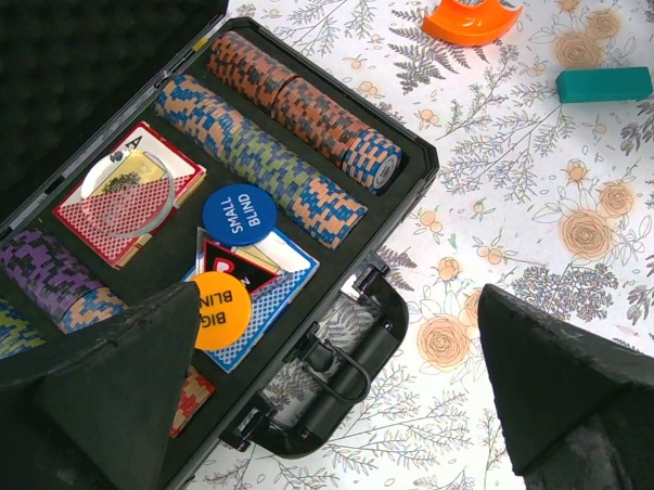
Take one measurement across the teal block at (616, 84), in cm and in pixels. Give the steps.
True span ≈ 7.9 cm
Edge pixels: (558, 86), (651, 83)
Span in the image = √((651 - 558)² + (86 - 83)²) = 93 px
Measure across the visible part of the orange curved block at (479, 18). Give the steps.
True span ≈ 8.7 cm
Edge pixels: (423, 24), (519, 15)
Span in the image = √((519 - 423)² + (24 - 15)²) = 96 px
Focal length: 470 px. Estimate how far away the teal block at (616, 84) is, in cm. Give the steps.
Depth = focal length · true span / span in the image = 470 · 7.9 / 93 = 39.9 cm
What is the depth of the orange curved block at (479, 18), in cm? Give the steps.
Depth = focal length · true span / span in the image = 470 · 8.7 / 96 = 42.6 cm
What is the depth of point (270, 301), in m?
0.301
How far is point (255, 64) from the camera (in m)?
0.345
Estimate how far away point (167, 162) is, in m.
0.330
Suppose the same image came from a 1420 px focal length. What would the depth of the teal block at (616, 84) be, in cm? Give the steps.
Depth = focal length · true span / span in the image = 1420 · 7.9 / 93 = 120.6 cm
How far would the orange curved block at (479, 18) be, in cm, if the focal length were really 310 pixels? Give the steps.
Depth = focal length · true span / span in the image = 310 · 8.7 / 96 = 28.1 cm
